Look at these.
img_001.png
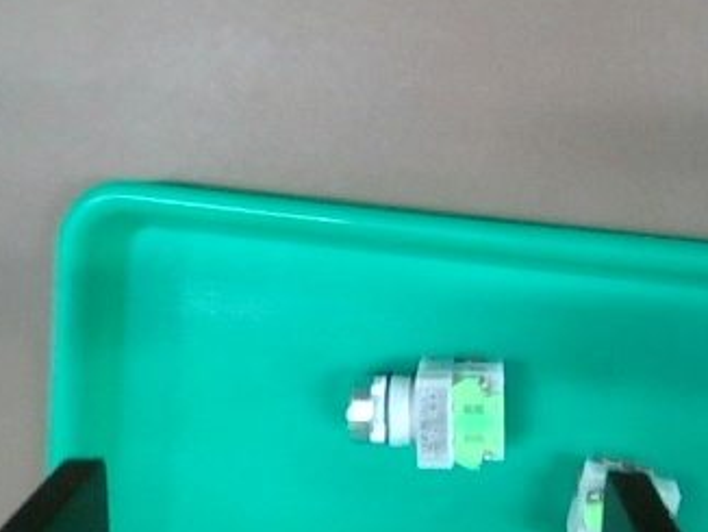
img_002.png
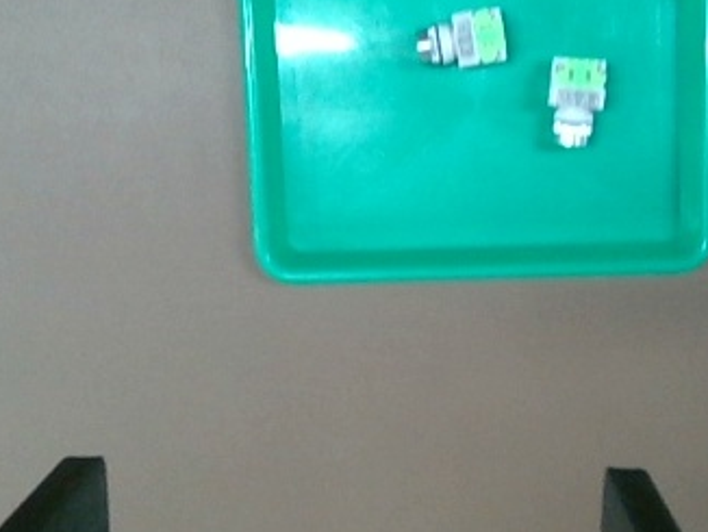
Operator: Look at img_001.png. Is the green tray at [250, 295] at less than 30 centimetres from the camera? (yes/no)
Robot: no
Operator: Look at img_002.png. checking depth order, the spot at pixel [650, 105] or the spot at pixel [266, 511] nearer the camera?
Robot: spot at pixel [650, 105]
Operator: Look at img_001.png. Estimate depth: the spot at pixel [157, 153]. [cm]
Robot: 36
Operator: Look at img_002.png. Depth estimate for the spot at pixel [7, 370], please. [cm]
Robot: 69
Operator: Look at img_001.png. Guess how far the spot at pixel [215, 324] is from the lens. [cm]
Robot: 37
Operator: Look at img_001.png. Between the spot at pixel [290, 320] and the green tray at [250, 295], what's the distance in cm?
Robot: 2
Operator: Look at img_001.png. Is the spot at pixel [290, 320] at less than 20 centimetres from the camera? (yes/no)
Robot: no
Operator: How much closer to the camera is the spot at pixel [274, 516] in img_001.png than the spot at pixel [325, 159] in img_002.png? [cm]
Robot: 25
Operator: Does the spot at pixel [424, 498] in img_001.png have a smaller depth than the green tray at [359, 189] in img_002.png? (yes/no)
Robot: yes
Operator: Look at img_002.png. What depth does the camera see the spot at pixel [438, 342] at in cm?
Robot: 65
